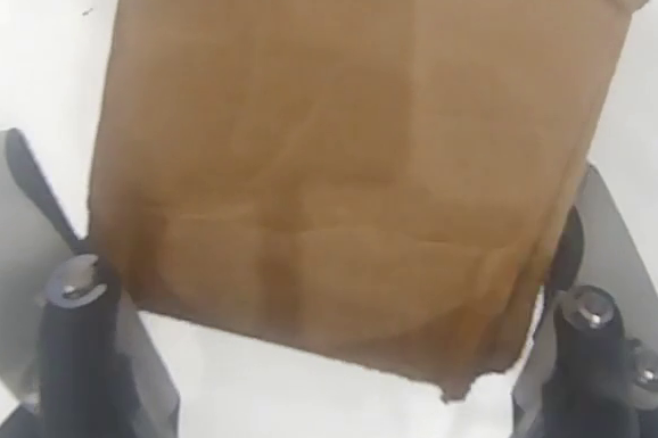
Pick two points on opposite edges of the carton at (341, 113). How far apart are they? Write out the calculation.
Real size: about 8.1 cm
Opposite edges: (111, 47), (579, 182)
Size in the image = sqrt((579 - 111)^2 + (182 - 47)^2) = 487 px
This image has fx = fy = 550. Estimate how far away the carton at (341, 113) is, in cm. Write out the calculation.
Depth = focal length * real size / size in the image = 550 * 8.1 / 487 = 9.1 cm
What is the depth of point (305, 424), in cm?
20.2
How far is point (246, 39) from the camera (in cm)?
8.7
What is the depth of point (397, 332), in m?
0.100
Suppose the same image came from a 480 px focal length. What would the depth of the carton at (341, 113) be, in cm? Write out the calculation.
Depth = focal length * real size / size in the image = 480 * 8.1 / 487 = 8.0 cm
